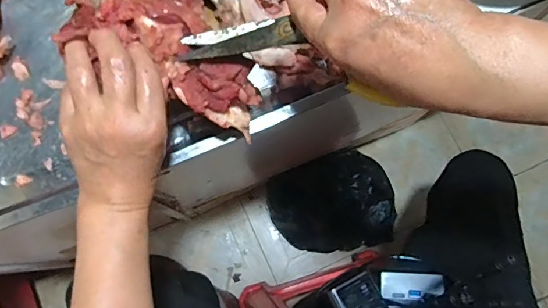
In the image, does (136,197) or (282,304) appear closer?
(136,197)

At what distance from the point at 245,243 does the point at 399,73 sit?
0.941 m

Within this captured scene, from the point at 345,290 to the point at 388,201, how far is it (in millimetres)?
753

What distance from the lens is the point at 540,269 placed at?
1255 millimetres

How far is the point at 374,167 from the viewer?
46.19 inches

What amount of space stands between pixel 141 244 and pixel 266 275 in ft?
2.619

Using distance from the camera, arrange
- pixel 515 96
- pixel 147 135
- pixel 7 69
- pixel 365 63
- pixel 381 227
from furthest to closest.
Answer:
pixel 381 227 > pixel 7 69 > pixel 147 135 > pixel 365 63 > pixel 515 96

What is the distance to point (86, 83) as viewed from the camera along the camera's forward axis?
32.9 centimetres

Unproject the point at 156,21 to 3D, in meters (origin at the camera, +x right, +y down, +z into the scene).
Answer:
(-0.096, -0.108, 0.352)

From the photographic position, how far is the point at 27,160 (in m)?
0.470

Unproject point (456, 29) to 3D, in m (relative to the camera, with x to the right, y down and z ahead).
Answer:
(0.103, -0.071, 0.246)

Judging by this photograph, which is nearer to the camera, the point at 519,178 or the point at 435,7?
the point at 435,7

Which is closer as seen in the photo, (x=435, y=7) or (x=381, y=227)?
(x=435, y=7)

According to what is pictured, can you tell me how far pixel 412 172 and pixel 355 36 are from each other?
0.985 meters

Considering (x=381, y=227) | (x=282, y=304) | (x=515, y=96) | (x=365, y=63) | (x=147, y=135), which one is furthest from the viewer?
(x=381, y=227)

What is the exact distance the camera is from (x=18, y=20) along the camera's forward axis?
0.508 meters

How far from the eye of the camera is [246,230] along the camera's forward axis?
115.4cm

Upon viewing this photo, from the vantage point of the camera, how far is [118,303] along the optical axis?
0.338m

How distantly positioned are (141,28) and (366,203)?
0.859 m

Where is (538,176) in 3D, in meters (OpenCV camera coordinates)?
(0.736, 0.062, 1.206)

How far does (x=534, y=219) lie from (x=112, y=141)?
1.272 m

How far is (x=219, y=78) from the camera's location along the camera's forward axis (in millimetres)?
363

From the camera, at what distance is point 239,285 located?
1.119 metres
